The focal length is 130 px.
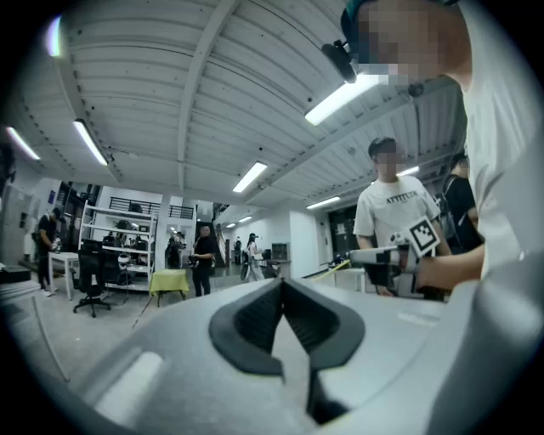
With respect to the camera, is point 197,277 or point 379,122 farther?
point 197,277

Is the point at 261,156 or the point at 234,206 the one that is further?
the point at 234,206

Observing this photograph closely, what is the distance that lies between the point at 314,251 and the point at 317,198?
1991 mm

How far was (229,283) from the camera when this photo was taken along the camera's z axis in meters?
3.56

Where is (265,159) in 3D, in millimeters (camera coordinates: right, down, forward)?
(-200, -1185, 2494)

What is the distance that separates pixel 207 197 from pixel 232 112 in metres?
2.88

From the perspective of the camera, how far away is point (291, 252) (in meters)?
4.06

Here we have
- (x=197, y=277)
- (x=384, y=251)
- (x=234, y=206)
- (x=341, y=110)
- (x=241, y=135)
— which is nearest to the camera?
(x=384, y=251)

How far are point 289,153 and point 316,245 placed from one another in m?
3.70

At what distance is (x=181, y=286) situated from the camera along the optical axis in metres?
1.94

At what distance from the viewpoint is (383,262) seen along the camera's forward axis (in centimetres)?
21.4

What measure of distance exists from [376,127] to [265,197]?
3604 millimetres

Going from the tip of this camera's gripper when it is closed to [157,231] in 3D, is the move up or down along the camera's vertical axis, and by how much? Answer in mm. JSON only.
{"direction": "down", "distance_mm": 335}

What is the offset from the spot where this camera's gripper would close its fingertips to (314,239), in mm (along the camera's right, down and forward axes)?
(1536, 820, 4736)

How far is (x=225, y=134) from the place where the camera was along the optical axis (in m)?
1.79

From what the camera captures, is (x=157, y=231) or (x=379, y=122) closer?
(x=379, y=122)

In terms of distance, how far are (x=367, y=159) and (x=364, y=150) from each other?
358 mm

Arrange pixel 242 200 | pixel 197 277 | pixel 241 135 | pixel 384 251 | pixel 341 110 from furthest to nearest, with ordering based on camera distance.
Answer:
pixel 242 200 > pixel 197 277 > pixel 241 135 > pixel 341 110 > pixel 384 251

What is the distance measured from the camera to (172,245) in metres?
4.21

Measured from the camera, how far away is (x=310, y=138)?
197.1 centimetres

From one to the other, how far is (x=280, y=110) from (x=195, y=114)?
120.0 cm

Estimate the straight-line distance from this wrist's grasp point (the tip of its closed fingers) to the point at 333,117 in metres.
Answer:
2.23

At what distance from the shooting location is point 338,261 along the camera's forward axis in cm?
183.4

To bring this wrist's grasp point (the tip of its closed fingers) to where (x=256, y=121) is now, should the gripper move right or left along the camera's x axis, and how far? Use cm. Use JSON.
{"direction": "left", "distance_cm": 28.7}

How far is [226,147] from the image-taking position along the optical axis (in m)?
2.08

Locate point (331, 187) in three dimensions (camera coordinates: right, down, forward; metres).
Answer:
(1.756, -0.935, 3.808)

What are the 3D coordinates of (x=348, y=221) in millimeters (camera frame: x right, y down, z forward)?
(3011, 183, 4837)
